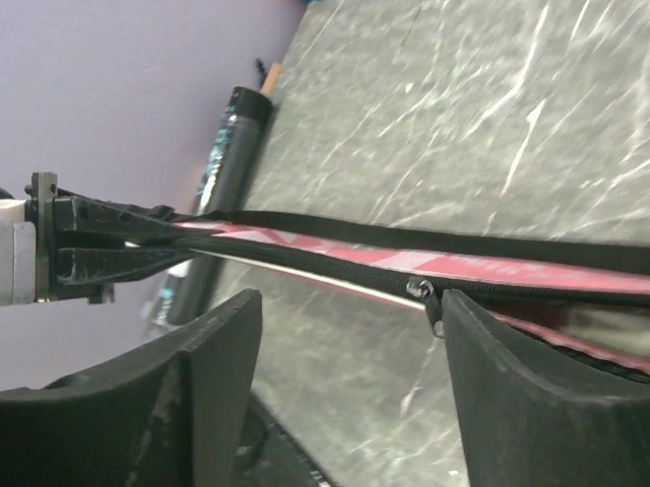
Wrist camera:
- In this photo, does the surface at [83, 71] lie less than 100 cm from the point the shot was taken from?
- Yes.
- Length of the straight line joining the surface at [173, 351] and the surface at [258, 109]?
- Looks like 67.3 cm.
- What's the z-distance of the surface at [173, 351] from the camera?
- It's 9.2 cm away.
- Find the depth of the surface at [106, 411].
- Maybe 6.5 cm.
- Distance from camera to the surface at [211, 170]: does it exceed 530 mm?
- Yes.
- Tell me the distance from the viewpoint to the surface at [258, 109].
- Around 71.8 cm.
